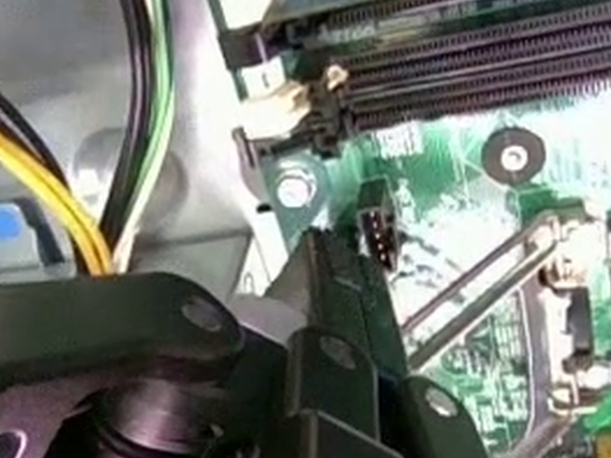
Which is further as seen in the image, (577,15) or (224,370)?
(577,15)

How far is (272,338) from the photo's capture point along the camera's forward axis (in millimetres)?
128

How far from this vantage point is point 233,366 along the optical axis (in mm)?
114

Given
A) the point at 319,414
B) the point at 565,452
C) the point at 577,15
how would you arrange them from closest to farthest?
the point at 319,414
the point at 577,15
the point at 565,452

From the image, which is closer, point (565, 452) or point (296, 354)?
point (296, 354)

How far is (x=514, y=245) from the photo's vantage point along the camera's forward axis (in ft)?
0.623

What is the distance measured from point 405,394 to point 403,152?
0.070m

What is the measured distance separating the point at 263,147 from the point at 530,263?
0.061 meters

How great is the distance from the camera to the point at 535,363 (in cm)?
20.6

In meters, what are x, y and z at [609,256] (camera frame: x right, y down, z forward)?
(0.060, 0.006, 0.187)

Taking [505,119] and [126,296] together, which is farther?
[505,119]

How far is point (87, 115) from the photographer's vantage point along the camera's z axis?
0.201m

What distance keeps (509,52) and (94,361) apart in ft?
0.332

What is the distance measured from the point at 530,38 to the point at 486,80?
10 mm

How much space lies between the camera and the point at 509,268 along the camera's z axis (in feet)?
0.638

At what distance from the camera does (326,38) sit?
172mm

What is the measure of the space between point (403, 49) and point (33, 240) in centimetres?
10.3

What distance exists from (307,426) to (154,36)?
0.102 m

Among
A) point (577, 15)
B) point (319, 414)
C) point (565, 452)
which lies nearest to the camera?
point (319, 414)

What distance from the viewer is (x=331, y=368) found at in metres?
0.119

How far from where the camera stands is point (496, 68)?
0.551 ft

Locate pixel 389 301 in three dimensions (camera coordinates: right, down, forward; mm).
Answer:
(14, 12, 155)

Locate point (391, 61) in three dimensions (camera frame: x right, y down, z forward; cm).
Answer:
(1.5, -2.9, 17.0)
